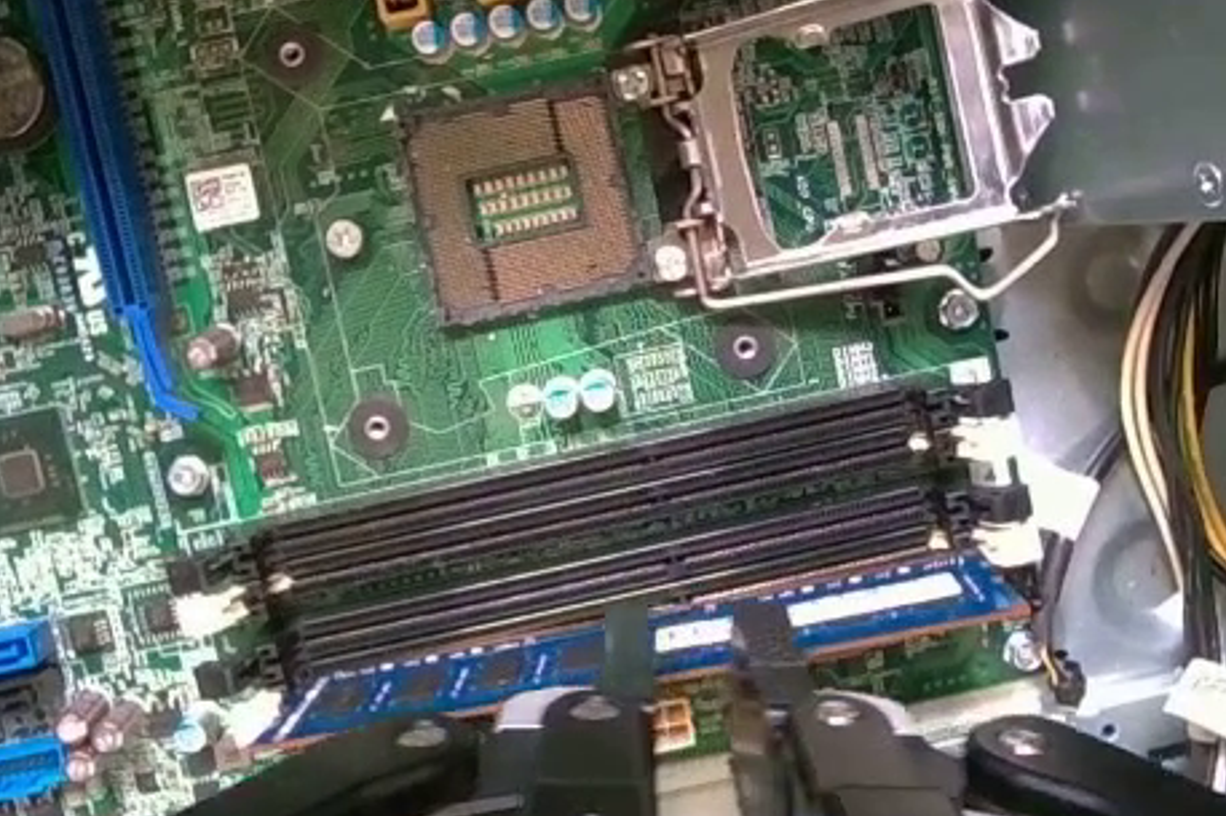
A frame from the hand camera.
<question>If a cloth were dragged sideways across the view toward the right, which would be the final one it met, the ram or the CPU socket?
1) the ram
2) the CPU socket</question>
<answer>1</answer>
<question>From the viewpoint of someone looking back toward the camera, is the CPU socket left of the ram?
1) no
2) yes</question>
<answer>1</answer>
